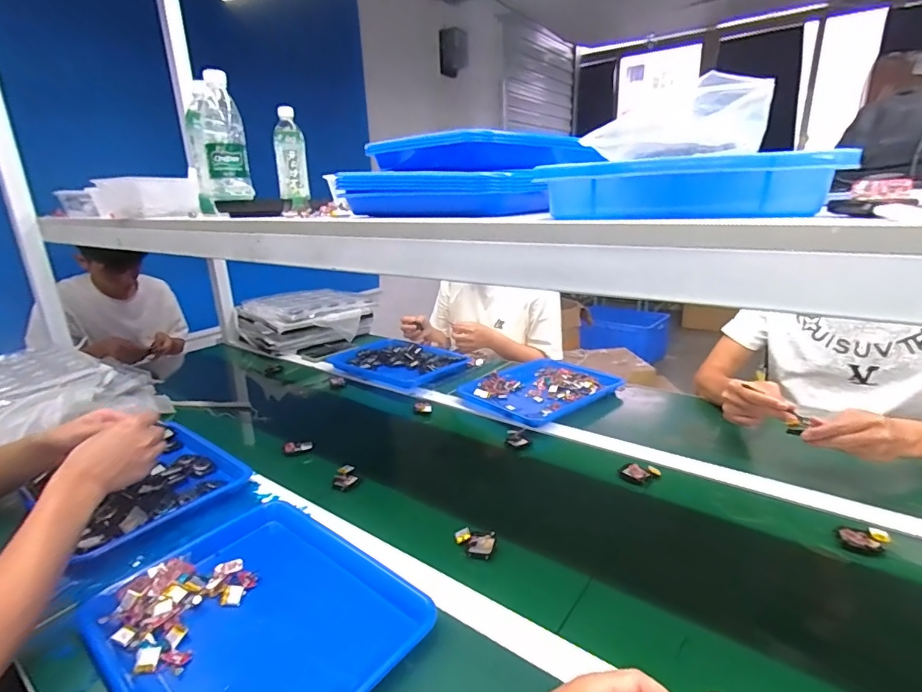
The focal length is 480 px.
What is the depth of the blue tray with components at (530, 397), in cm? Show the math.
Edges: (457, 394), (624, 381)
True size ~ 38.6 cm
Apparent size = sqrt((624 - 457)**2 + (394 - 381)**2) = 168 px
Distance from the camera = focal length * true size / apparent size = 480 * 38.6 / 168 = 110.3 cm
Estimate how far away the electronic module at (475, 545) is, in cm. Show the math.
Edges: (453, 538), (496, 546)
True size ~ 5.7 cm
Apparent size = sqrt((496 - 453)**2 + (546 - 538)**2) = 44 px
Distance from the camera = focal length * true size / apparent size = 480 * 5.7 / 44 = 62.2 cm
